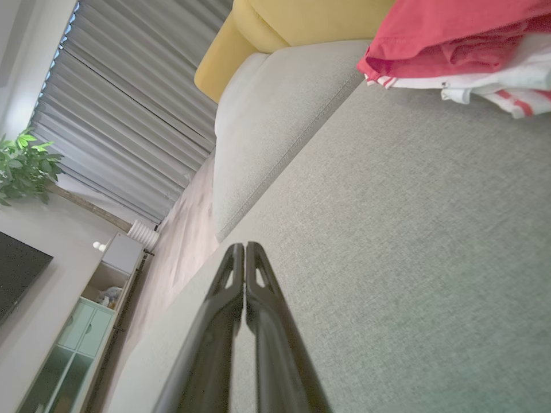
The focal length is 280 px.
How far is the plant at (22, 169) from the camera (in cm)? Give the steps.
Real size ≈ 69.4 cm
Edges: (20, 133), (25, 198)
Size in pixels = √((25 - 20)² + (198 - 133)²) = 65 px
Distance = focal length · real size / size in pixels = 280 · 69.4 / 65 = 299.0 cm
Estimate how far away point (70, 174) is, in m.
3.810
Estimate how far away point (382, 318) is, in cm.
17.3
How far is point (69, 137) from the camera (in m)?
3.564
